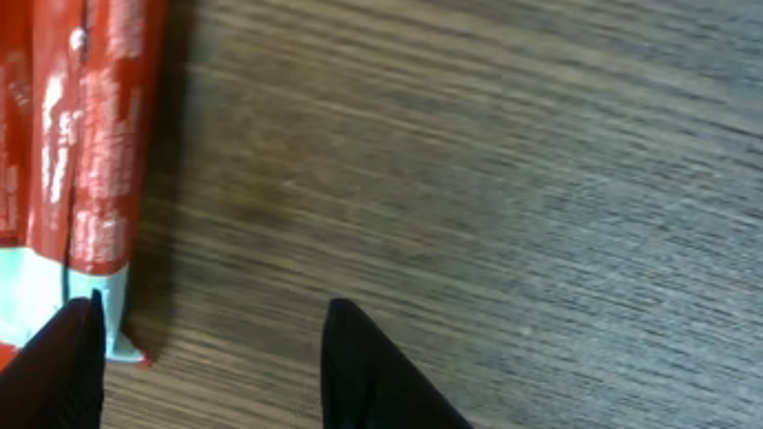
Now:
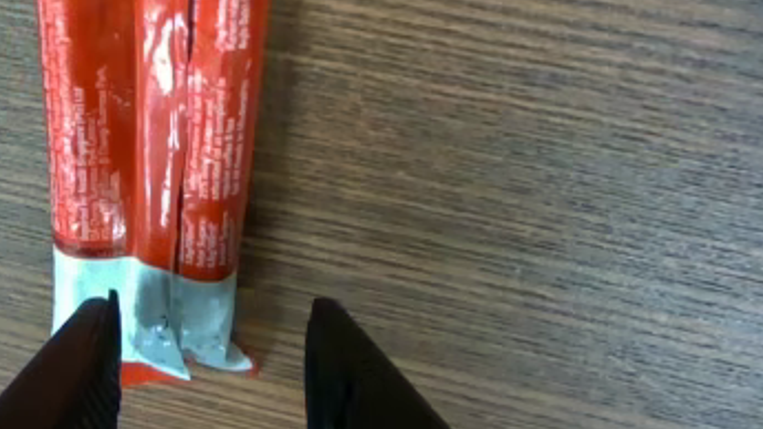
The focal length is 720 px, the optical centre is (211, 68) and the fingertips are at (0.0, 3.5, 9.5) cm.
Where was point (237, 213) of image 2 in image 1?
[129, 211]
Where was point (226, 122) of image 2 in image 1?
[117, 125]
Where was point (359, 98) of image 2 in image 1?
[251, 109]
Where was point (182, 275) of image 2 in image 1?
[72, 267]
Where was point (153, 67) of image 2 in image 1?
[50, 68]
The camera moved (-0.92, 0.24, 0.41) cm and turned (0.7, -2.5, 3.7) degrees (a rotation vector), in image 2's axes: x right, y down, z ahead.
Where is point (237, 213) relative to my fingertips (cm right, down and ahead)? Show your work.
In image 1: (129, 211)
Lens distortion: small
Corrected for the turn = (129, 211) rotated by (-0.7, 2.5, -3.7) degrees = (170, 224)
Disparity in x = 170 - 237 = -67 px
Pixels from centre = 170 - 211 = -41 px
Depth = (focal length × move right - pixels from centre × move ahead) / disparity = (720 × (-0.92) - (-41) × 0.41) / (-67) = (-662.4 - (-16.81)) / (-67) = -645.59 / (-67) = 9.6 cm
Right of the camera = (x - centre x) × depth / focal length = (237 - 211) × 9.6 / 720 = 0.3 cm
Down from the camera = (y - centre y) × depth / focal length = (213 - 68) × 9.6 / 720 = 1.9 cm
From the fingertips = (right, down, depth) - fingertips = (0.3, 1.9, 9.6) - (0.0, 3.5, 9.5) = (0.3, -1.6, 0.1) cm
Would closing now pinch that exact spot? maybe
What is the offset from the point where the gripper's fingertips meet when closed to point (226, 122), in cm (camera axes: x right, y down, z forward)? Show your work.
In image 1: (117, 125)
Lens distortion: small
Corrected for the turn = (117, 125) rotated by (-0.7, 2.5, -3.7) degrees = (153, 138)
Disparity in x = 153 - 226 = -73 px
Pixels from centre = 153 - 211 = -58 px
Depth = (focal length × move right - pixels from centre × move ahead) / disparity = (720 × (-0.92) - (-58) × 0.41) / (-73) = (-662.4 - (-23.78)) / (-73) = -638.62 / (-73) = 8.7 cm
Right of the camera = (x - centre x) × depth / focal length = (226 - 211) × 8.7 / 720 = 0.2 cm
Down from the camera = (y - centre y) × depth / focal length = (122 - 68) × 8.7 / 720 = 0.7 cm
From the fingertips = (right, down, depth) - fingertips = (0.2, 0.7, 8.7) - (0.0, 3.5, 9.5) = (0.2, -2.8, -0.8) cm
Would closing now pinch that exact spot? no
